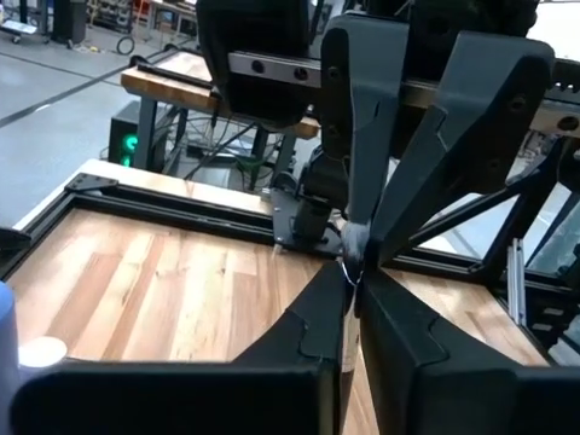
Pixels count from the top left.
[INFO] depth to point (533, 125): 13.9 cm
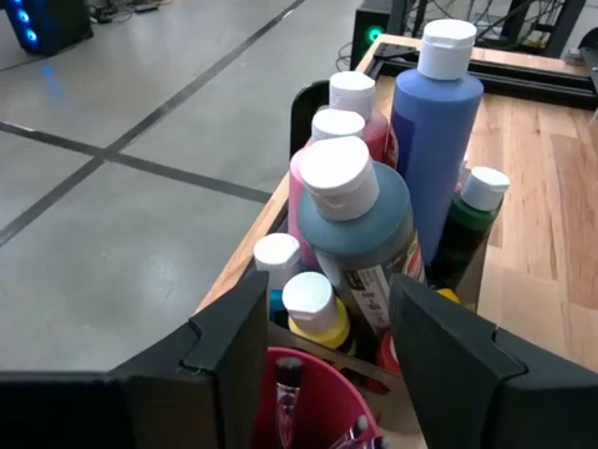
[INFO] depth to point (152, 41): 306.8 cm
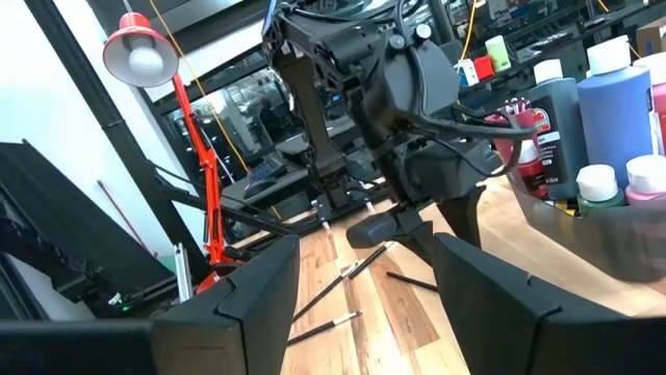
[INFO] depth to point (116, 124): 68.0 cm
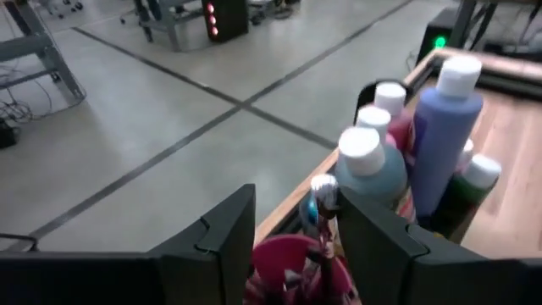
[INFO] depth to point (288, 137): 186.4 cm
